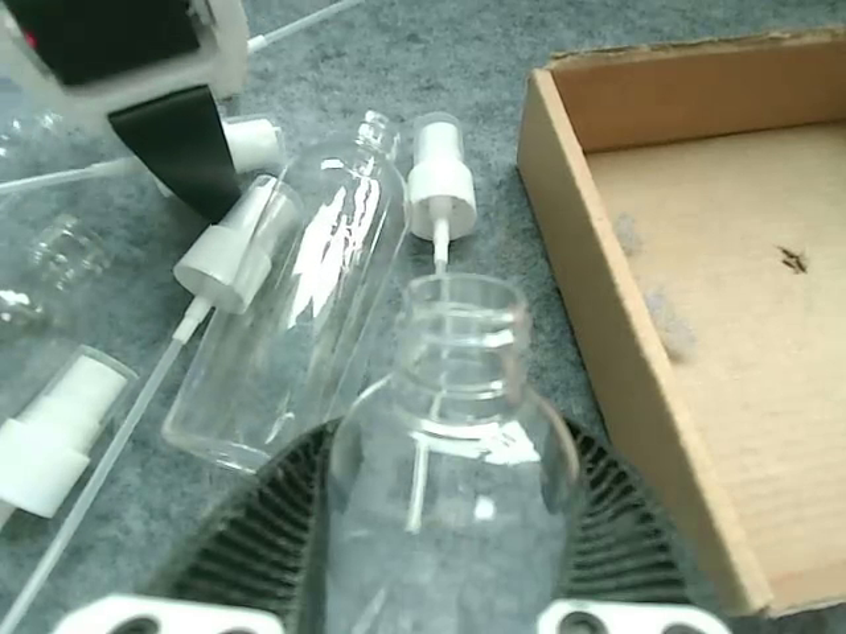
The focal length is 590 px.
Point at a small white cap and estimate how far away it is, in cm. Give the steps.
Pixel: (442, 194)
Endpoints: (408, 177), (470, 174)
Span in pixels = √((470 − 408)² + (177 − 174)²) = 62 px
Real span ≈ 2.0 cm
Distance = focal length × real span / span in pixels = 590 × 2.0 / 62 = 19.0 cm
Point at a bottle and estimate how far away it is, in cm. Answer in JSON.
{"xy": [271, 363], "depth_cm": 18.1}
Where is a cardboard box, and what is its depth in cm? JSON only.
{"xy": [709, 144], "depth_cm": 22.2}
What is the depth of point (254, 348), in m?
0.18
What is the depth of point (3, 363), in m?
0.18
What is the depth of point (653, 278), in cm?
19.7
